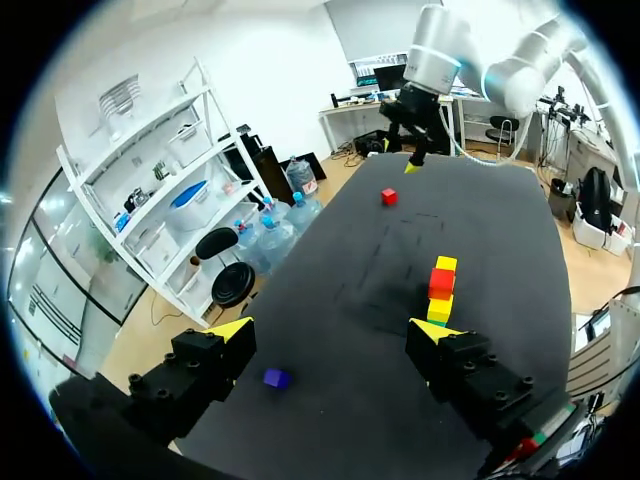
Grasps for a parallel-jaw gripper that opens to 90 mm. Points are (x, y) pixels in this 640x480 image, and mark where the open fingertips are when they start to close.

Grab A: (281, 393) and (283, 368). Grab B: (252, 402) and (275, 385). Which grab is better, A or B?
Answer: A

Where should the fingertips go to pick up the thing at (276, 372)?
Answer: [[273, 396], [282, 362]]

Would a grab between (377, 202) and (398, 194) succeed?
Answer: Yes

